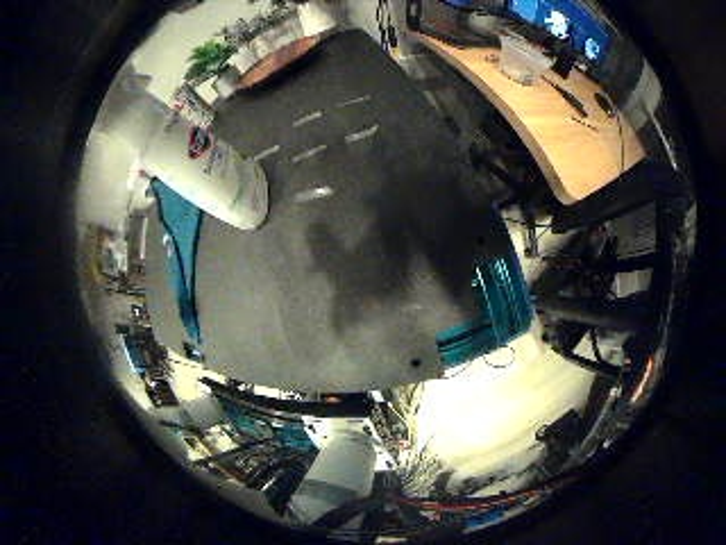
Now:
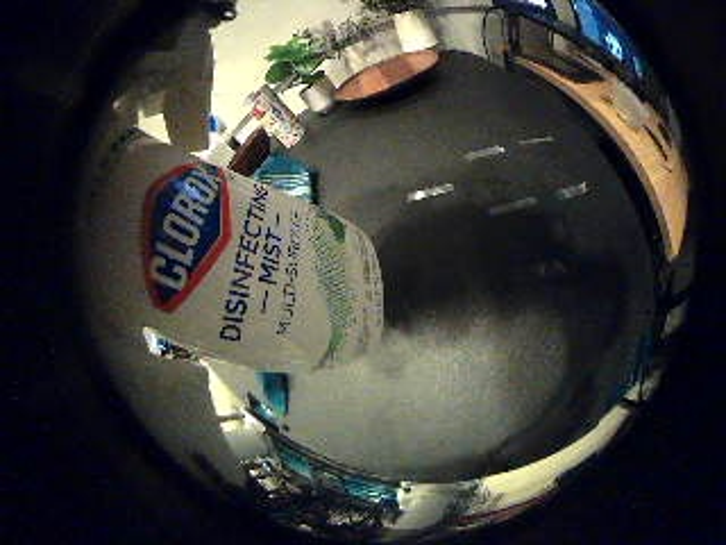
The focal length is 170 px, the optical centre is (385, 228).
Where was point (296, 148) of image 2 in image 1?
[206, 131]
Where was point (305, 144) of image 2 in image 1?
[214, 125]
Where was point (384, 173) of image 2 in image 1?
[247, 144]
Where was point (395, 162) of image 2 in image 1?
[255, 134]
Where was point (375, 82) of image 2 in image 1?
[267, 68]
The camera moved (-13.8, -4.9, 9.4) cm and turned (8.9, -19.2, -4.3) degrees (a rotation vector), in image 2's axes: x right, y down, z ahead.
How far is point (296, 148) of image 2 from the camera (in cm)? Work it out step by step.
In image 1: (206, 131)
Lens distortion: too large to triangulate
Depth ≈ 38.2 cm
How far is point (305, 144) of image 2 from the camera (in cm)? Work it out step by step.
In image 1: (214, 125)
Lens distortion: too large to triangulate
Depth ≈ 36.9 cm
